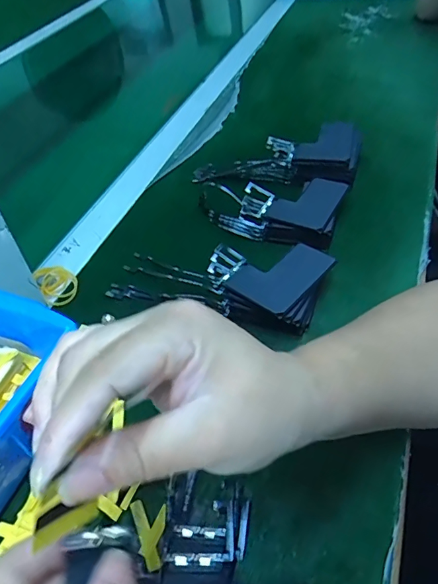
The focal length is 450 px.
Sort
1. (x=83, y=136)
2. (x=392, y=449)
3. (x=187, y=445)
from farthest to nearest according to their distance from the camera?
(x=83, y=136)
(x=392, y=449)
(x=187, y=445)

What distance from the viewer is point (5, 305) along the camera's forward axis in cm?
30.6

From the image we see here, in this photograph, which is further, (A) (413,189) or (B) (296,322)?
(A) (413,189)

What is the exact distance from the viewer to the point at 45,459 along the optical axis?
0.146m

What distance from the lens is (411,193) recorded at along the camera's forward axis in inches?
18.65

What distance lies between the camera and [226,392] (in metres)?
0.166

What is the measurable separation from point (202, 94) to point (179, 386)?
59.0 cm

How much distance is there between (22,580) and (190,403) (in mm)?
83

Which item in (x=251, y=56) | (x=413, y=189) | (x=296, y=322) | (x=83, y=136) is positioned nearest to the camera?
(x=296, y=322)

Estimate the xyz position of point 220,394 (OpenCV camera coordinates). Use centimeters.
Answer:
(0.1, 3.7, 16.5)

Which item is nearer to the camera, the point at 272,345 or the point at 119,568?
the point at 119,568

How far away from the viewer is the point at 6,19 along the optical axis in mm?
1473

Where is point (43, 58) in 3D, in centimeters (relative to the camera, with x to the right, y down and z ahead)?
(-59.7, -79.2, 153.5)

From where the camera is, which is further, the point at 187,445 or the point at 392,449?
the point at 392,449

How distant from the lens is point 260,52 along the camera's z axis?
77.6cm

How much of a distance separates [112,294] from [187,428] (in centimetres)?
25.6

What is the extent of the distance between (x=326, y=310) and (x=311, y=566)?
0.186 m

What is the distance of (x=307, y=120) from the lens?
0.685 meters

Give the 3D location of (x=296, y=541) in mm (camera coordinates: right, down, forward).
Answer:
(43, 139, 252)

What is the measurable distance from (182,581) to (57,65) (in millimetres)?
1758

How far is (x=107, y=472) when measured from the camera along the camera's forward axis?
154 mm

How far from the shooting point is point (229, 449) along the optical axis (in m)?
0.161

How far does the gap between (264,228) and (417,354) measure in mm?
216
